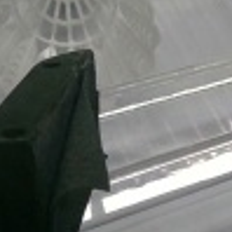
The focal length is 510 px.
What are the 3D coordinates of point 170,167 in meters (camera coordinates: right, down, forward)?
(0.021, 0.020, 0.195)

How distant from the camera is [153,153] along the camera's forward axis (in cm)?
19.9

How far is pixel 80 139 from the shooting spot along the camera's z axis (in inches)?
3.83

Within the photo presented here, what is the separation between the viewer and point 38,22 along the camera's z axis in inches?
8.81

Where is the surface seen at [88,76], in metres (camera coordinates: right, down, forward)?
(-0.005, -0.008, 0.107)

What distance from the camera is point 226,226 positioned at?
181 mm

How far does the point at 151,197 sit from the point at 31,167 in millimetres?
113

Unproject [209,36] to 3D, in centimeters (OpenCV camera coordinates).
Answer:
(4.5, -3.8, 23.7)

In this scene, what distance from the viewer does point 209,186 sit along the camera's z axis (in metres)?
0.191

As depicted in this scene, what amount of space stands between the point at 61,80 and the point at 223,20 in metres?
0.163

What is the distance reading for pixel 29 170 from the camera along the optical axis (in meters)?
0.080

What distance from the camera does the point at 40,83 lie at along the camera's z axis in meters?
0.098

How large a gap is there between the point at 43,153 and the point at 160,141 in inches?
4.84

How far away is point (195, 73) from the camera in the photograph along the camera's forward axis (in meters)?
0.126

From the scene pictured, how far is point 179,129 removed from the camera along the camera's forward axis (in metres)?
0.205
